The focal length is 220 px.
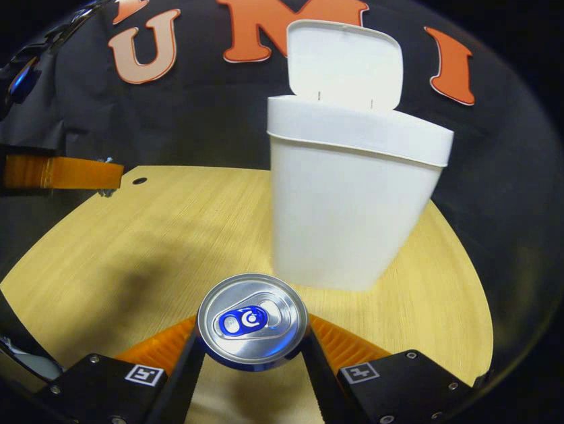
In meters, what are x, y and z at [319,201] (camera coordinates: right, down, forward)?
(0.041, -0.013, 0.237)

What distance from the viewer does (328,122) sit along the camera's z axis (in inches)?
7.07

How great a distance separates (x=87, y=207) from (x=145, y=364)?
0.64 metres

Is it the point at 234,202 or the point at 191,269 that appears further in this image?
the point at 234,202

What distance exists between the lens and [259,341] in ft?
0.33

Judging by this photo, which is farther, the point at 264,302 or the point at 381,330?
the point at 381,330

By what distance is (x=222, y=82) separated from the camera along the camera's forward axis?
421 millimetres

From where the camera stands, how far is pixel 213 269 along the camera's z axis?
328 mm

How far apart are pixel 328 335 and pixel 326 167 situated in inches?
6.62

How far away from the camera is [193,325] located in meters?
0.11

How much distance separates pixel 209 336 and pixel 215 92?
56.1 centimetres

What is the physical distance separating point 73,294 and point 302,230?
43.3 centimetres

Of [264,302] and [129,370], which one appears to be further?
[264,302]

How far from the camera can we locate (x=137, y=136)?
0.57 metres

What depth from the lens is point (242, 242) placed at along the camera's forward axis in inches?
15.17

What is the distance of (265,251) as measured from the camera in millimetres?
372

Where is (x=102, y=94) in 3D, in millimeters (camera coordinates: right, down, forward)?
(-551, -460, 410)

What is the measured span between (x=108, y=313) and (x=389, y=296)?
47.1 cm

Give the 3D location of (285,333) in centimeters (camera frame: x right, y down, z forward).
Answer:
(0.5, 7.8, 10.5)

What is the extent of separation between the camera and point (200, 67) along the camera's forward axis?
387 millimetres

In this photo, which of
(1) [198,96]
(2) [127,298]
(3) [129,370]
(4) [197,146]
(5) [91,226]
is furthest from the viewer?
(4) [197,146]

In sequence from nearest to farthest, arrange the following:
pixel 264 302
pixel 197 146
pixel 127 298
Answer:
pixel 264 302, pixel 127 298, pixel 197 146

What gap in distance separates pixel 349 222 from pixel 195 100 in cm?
50.9
